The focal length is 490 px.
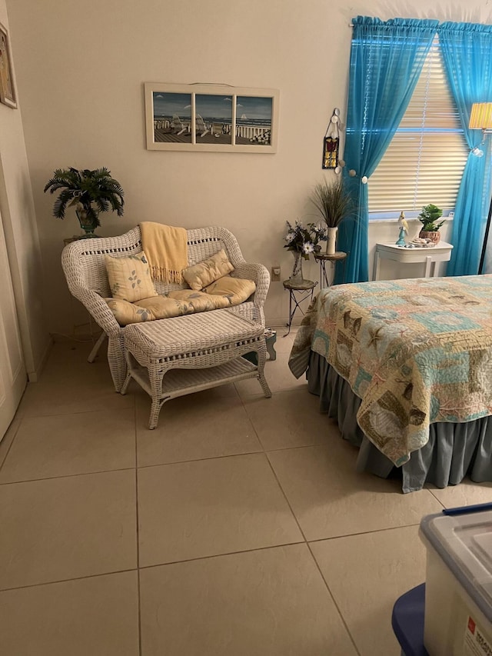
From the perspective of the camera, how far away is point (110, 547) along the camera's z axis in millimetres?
1828

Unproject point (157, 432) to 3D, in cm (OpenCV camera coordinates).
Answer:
(-47, 56, 260)

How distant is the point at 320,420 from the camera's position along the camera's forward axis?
2.73 meters

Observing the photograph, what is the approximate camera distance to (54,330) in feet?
12.7

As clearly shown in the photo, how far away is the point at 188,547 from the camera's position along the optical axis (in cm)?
183

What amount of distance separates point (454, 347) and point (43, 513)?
1.83 m

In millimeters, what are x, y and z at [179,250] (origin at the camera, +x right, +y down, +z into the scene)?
(-486, -568, 3570)

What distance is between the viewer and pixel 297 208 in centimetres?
406

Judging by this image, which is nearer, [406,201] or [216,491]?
[216,491]

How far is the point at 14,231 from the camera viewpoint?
2.94 metres

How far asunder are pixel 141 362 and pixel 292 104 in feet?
7.98

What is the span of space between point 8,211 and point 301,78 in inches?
93.7

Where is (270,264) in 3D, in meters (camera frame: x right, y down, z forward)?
(0.20, -0.54, 4.13)

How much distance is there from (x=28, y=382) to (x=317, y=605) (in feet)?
7.59

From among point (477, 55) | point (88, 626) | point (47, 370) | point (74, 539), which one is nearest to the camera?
point (88, 626)

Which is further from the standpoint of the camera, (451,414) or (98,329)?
(98,329)

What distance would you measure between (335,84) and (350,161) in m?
0.59

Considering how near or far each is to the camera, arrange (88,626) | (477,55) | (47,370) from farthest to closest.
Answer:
(477,55) > (47,370) > (88,626)

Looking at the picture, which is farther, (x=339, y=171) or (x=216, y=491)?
(x=339, y=171)

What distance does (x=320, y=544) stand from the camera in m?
1.85

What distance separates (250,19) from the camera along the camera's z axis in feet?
11.6

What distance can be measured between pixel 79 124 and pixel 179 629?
128 inches

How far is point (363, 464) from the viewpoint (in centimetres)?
222
